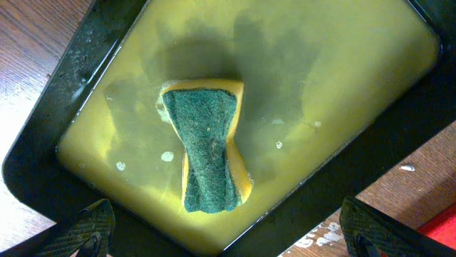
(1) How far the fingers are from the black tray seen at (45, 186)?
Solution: 15.8cm
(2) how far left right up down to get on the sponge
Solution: 1.5cm to the left, 2.7cm up
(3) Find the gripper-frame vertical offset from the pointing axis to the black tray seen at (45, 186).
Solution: 4.3cm down
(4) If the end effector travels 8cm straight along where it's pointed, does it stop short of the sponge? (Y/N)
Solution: N
